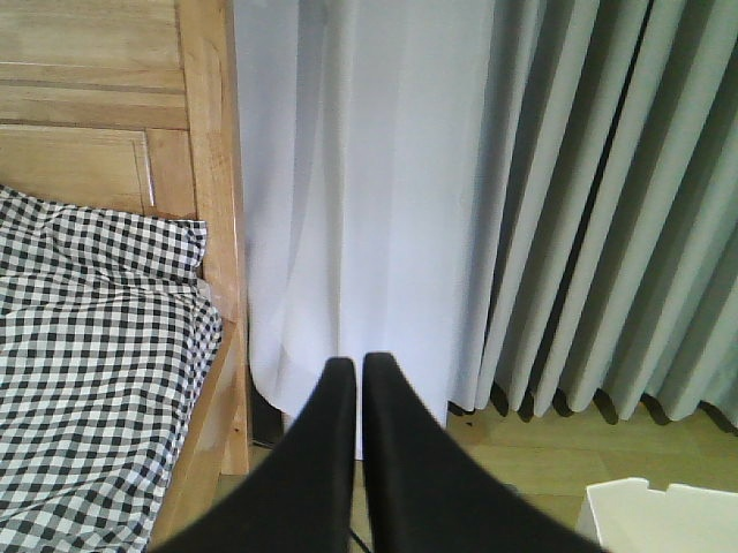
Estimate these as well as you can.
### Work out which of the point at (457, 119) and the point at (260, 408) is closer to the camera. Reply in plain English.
The closer one is the point at (457, 119).

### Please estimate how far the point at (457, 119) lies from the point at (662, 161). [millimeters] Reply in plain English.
roughly 436 mm

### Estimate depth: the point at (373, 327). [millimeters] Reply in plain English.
I'd say 1091 mm.

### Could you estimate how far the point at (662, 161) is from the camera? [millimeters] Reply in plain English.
It's about 1089 mm away.

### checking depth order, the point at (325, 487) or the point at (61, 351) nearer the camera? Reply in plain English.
The point at (325, 487) is the nearer one.

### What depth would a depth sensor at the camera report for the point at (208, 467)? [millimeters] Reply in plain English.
The camera is 868 mm from the point at (208, 467).

